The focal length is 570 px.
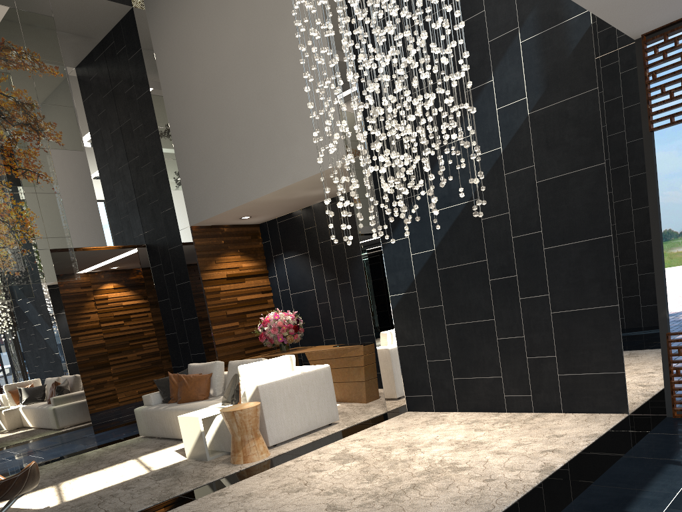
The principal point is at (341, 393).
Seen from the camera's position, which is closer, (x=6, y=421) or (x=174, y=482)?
(x=174, y=482)

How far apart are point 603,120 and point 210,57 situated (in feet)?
16.9

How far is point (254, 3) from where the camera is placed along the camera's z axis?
662 cm

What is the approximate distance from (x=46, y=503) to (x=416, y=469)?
3.36 meters

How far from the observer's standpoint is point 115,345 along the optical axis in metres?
12.0

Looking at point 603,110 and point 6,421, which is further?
point 6,421

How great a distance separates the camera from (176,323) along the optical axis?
9.34 m

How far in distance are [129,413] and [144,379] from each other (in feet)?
6.75

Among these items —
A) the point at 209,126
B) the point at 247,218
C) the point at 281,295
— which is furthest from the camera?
the point at 281,295

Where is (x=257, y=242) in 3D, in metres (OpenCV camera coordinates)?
(-1.36, -2.47, 9.34)

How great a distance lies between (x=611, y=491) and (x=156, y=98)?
815 cm

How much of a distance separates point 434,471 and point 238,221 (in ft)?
19.9

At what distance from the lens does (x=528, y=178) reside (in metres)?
4.93

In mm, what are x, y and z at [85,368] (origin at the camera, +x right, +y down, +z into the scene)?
(-5152, -519, 11583)

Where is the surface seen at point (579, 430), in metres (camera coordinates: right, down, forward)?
(1.90, 0.29, 4.58)

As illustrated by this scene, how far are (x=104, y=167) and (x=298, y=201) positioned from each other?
10.9 feet

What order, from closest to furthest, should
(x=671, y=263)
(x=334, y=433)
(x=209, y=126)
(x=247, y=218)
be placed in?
(x=671, y=263)
(x=334, y=433)
(x=209, y=126)
(x=247, y=218)

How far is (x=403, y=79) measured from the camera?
4.63 metres

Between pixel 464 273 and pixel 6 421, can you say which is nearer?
pixel 464 273

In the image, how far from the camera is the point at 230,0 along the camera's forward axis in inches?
270

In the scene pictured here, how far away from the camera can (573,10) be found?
4407mm

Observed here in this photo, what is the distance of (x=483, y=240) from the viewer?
535cm

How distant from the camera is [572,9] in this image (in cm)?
441
